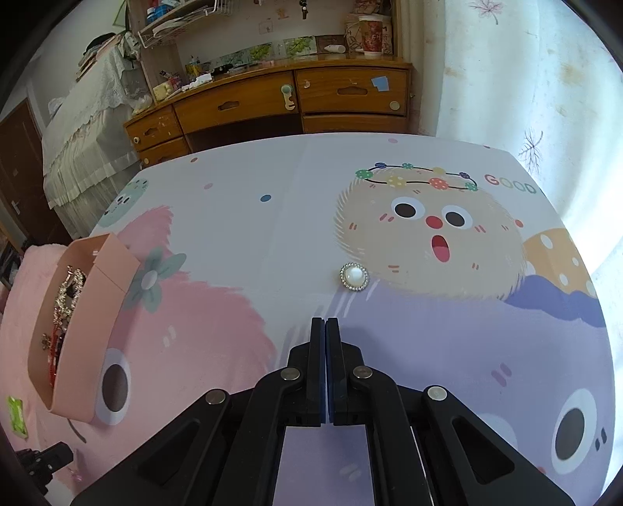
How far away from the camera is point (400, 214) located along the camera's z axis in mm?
190

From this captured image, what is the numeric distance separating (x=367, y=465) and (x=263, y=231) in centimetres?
18.4

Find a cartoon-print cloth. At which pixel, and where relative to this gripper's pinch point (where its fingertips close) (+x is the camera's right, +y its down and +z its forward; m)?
[447, 350], offset (0.074, 0.013, -0.006)

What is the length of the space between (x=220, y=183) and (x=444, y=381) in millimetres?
285

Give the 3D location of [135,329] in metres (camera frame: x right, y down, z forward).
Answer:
(-0.157, 0.052, 0.151)

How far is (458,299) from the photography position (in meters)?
0.140

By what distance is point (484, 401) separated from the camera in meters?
0.099

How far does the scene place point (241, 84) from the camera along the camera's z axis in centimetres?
57.6

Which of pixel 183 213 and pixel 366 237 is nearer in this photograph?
pixel 366 237

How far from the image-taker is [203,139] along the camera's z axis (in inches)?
31.33

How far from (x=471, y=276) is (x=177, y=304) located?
8.74 inches

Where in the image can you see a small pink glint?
(77, 476)

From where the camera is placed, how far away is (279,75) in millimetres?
548

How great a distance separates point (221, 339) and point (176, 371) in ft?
0.141

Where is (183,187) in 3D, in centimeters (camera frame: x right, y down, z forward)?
(-18.1, -10.6, 26.3)

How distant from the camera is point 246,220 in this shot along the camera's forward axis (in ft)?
0.674

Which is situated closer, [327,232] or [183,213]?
[327,232]

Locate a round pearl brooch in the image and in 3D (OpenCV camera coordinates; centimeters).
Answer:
(354, 276), at (2.2, 0.6, 15.9)

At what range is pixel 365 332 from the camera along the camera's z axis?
13.7 centimetres

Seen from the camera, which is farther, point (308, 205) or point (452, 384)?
point (308, 205)
